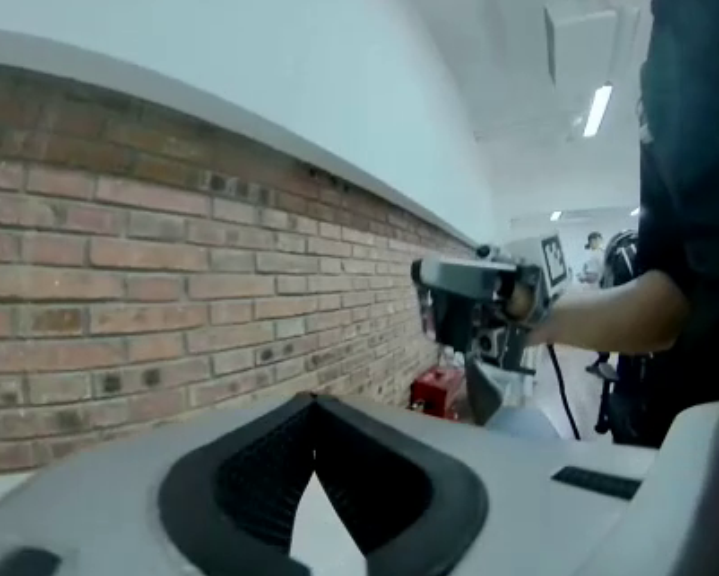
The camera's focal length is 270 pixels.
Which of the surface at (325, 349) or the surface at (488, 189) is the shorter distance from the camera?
the surface at (325, 349)
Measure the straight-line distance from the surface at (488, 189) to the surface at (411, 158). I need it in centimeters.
about 318.5 cm
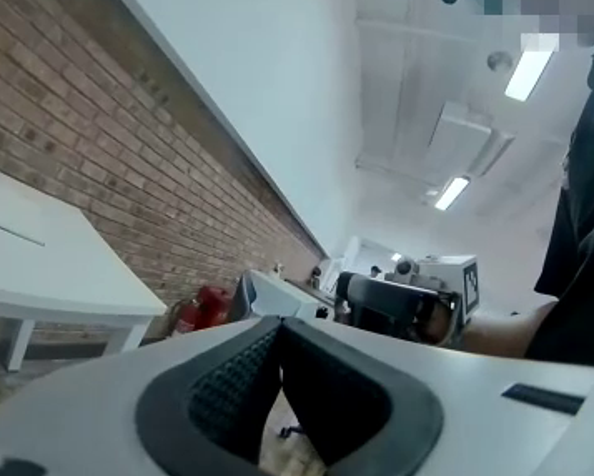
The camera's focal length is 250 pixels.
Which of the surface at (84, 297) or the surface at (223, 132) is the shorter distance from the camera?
the surface at (84, 297)
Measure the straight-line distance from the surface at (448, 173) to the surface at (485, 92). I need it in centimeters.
about 116.1 cm
